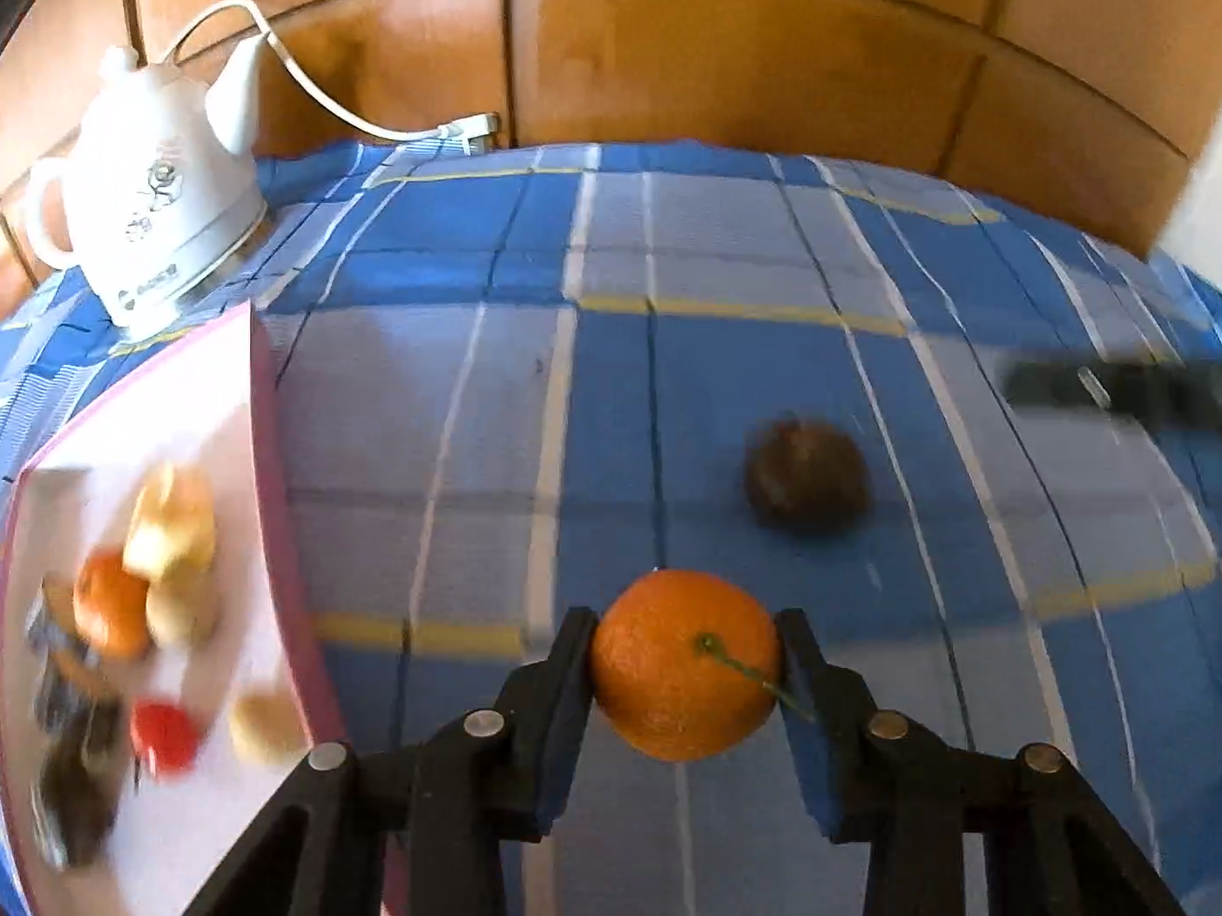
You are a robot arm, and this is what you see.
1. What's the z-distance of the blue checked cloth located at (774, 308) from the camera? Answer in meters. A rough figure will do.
Looks like 0.25 m.
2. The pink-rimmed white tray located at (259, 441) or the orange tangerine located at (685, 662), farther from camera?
I think the pink-rimmed white tray.
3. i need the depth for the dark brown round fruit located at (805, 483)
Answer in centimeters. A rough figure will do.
Approximately 17 cm.
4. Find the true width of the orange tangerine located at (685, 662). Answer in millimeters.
Just about 35 mm.
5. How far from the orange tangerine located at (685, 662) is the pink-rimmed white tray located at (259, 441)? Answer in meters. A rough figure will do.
That's roughly 0.16 m.
